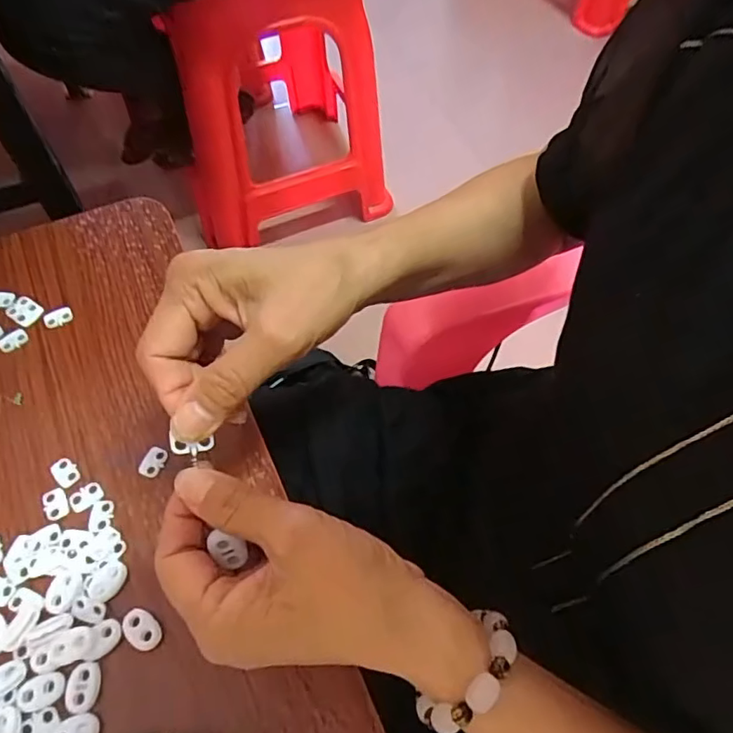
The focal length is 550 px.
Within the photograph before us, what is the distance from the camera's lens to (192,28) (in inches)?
31.91

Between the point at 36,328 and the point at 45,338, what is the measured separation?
0.035 feet

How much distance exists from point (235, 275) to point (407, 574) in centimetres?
14.6

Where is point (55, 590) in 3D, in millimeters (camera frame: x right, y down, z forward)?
(-170, 123, 300)

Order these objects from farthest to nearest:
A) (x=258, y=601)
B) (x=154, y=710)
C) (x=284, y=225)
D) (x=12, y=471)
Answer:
(x=284, y=225) > (x=12, y=471) > (x=154, y=710) > (x=258, y=601)

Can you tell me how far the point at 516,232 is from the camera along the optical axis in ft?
1.190

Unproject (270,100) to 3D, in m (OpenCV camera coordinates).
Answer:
(-0.228, -0.633, 1.307)

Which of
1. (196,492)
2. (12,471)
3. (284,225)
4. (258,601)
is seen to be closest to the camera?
(258,601)

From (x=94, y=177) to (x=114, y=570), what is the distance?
1.093 m

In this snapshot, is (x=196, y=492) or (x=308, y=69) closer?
(x=196, y=492)

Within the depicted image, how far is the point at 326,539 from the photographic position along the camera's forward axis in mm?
209

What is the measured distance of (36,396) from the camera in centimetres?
36.3

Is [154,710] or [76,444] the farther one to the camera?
[76,444]

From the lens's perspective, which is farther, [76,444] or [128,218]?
[128,218]

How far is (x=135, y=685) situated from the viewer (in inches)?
11.27

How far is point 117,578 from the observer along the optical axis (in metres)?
0.306

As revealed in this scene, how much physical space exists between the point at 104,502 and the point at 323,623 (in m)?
0.189

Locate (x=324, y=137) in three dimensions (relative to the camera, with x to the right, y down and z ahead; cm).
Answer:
(-11.2, -60.6, 145.1)

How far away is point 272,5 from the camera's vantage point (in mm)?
803

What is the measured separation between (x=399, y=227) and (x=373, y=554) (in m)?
0.174

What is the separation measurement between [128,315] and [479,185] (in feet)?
0.872

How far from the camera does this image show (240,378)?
9.31 inches

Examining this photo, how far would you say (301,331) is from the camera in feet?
0.792
